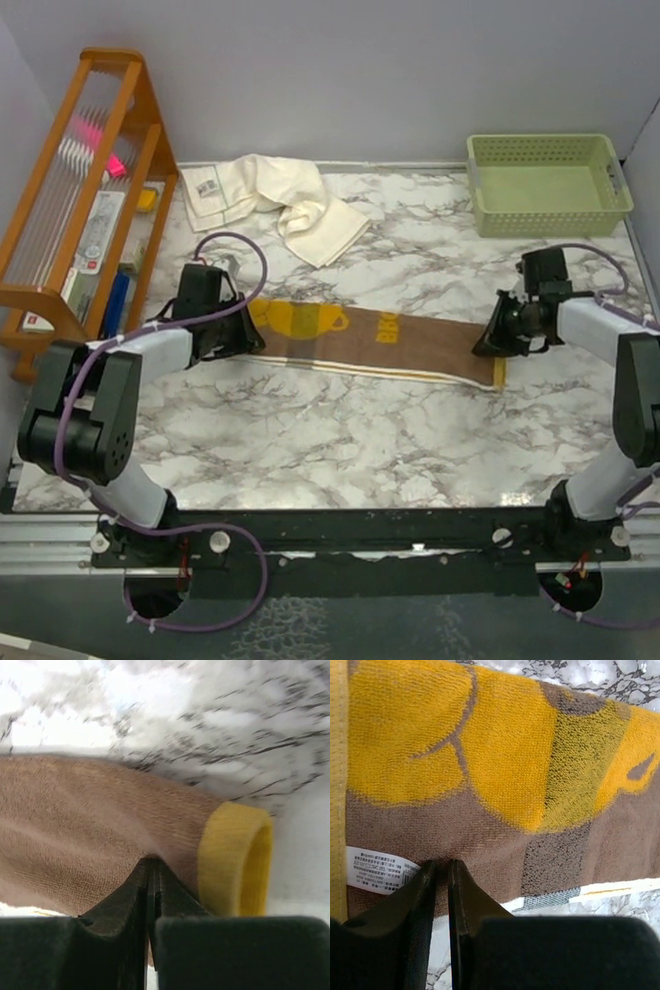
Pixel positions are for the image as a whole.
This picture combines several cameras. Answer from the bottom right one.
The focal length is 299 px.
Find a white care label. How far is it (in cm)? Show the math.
Location: (379, 870)
Opposite edges: (375, 892), (384, 853)
Apparent span = √((384 − 375)² + (892 − 853)²) = 40 px
Actual span ≈ 1.8 cm
Depth = focal length × actual span ÷ apparent span = 299 × 1.8 ÷ 40 = 13.5 cm
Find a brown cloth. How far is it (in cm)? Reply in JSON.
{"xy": [492, 764], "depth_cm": 14.3}
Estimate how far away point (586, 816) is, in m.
0.180
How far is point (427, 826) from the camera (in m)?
0.137
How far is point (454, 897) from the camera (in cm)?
9.6
